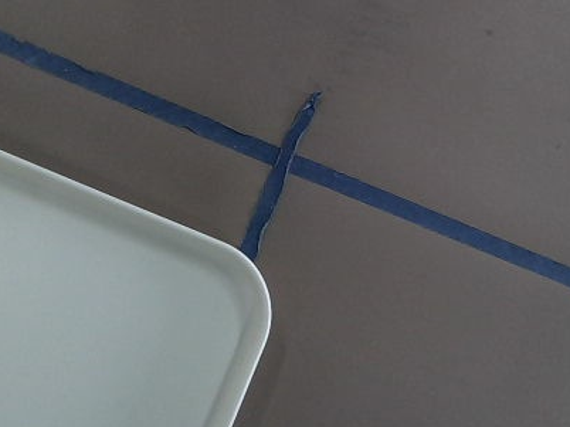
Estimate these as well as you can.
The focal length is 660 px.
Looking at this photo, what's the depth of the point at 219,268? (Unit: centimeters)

30.5 cm

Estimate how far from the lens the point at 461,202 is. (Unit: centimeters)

33.3 cm

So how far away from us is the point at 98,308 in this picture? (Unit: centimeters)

29.8 cm

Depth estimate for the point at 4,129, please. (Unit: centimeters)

30.6 cm

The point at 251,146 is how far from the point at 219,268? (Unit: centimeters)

6.2 cm

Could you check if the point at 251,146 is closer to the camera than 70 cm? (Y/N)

Y

